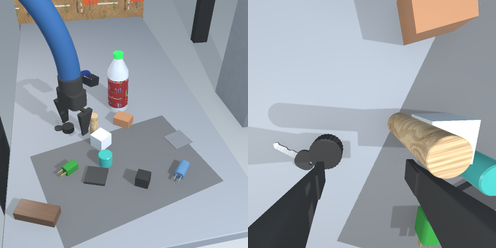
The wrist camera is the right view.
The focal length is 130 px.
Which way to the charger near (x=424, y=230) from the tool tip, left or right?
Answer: right
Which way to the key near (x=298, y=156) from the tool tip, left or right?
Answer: left
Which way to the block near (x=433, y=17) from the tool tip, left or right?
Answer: right
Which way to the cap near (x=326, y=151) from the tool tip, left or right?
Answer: left
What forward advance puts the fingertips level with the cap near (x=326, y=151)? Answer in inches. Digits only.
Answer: 0.8
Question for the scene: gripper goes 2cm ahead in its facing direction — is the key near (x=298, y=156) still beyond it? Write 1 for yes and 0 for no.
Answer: 1
